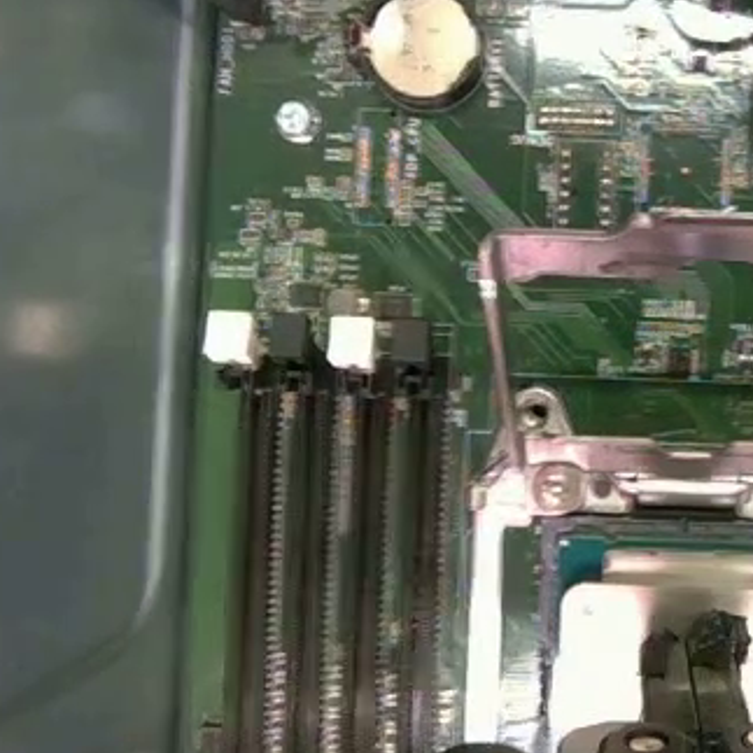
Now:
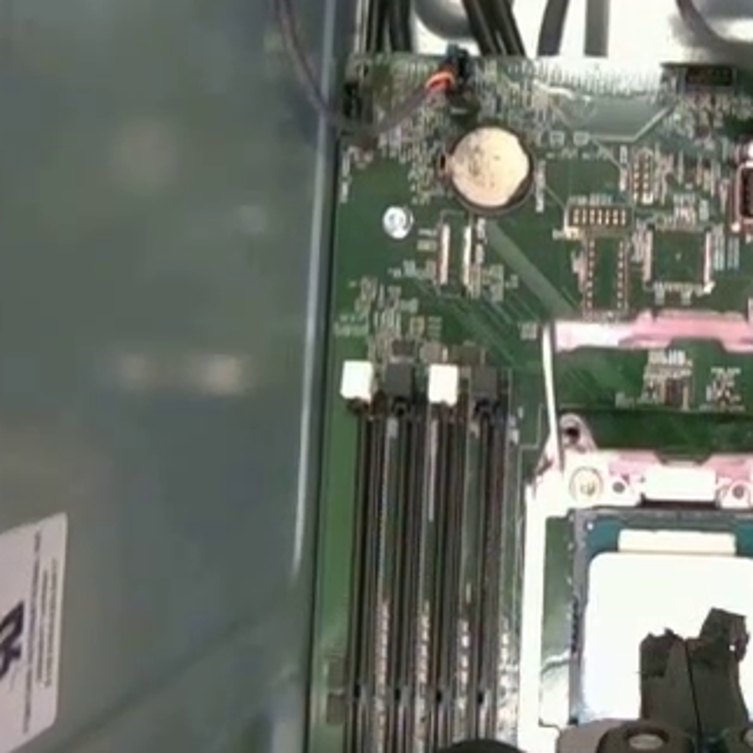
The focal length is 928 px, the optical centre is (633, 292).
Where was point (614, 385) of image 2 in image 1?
[596, 347]
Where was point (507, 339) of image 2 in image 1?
[448, 283]
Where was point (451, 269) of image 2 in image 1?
[371, 187]
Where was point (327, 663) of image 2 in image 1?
[199, 731]
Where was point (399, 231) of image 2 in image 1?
[300, 136]
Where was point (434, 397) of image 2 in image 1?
[339, 360]
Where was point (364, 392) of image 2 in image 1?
[242, 355]
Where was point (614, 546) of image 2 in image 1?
[596, 571]
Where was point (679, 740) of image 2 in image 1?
on the gripper
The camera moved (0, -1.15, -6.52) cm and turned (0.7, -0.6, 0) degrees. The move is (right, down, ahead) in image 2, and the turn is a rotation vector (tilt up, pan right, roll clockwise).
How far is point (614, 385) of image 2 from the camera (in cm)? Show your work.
In image 1: (596, 347)
Lens distortion: small
Corrected for the turn = (596, 347) rotated by (-0.7, 0.6, 0) degrees = (606, 358)
Disparity in y = 358 - 385 = -27 px
Pixels from centre = 358 - 292 = 66 px
Depth = (focal length · move down - pixels from centre · move ahead) / disparity = (928 · (-1.15) - 66 · (-6.52)) / (-27) = (-1067.2 - (-430.32)) / (-27) = -636.88 / (-27) = 23.6 cm
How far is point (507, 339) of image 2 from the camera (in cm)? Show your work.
In image 1: (448, 283)
Lens distortion: small
Corrected for the turn = (448, 283) rotated by (-0.7, 0.6, 0) degrees = (458, 294)
Disparity in x = 458 - 507 = -49 px
Pixels from centre = 458 - 633 = -175 px
Depth = (focal length · move right - pixels from centre · move ahead) / disparity = (928 · 0 - (-175) · (-6.52)) / (-49) = (0 - 1141) / (-49) = -1141 / (-49) = 23.3 cm
